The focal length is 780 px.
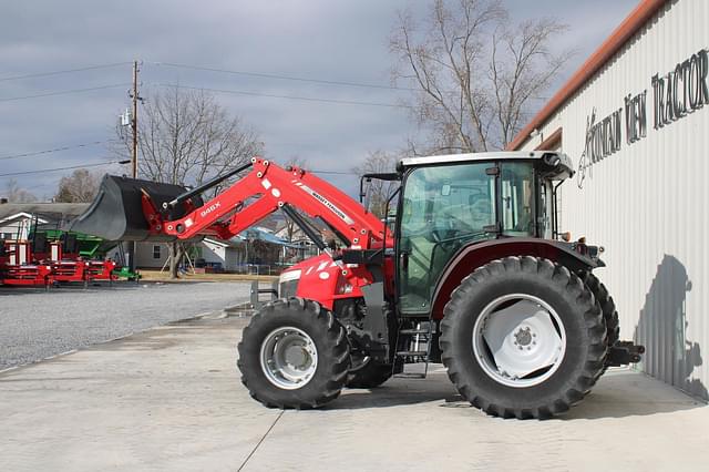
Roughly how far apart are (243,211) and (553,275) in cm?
385

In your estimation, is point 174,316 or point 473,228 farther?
point 174,316

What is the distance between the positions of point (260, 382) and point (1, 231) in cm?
5360

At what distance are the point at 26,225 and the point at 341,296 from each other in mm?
31357

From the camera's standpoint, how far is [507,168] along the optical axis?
7531mm

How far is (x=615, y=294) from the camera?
36.8 feet

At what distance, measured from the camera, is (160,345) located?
13.6 metres

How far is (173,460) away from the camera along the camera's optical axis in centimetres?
586

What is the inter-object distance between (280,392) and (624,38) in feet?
21.8

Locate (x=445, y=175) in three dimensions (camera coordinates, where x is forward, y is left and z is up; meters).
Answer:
(7.69, -0.90, 0.60)

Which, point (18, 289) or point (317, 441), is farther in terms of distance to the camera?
point (18, 289)

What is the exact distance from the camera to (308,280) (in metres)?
8.64

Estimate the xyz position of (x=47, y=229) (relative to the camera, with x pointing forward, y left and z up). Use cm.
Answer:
(3569, 1408, 28)

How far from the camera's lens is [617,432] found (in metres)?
6.63

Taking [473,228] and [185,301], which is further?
[185,301]

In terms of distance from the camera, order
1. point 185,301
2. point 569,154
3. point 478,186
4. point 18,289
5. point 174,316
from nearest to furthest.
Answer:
point 478,186 < point 569,154 < point 174,316 < point 185,301 < point 18,289

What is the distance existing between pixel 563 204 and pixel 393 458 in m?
9.86

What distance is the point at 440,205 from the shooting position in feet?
25.3

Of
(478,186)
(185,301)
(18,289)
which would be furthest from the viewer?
(18,289)

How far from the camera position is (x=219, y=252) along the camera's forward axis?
243 feet

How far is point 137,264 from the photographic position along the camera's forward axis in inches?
2598

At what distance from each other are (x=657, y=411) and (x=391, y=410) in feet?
8.43

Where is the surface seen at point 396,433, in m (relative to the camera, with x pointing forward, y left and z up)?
(6.69, -0.36, -1.70)
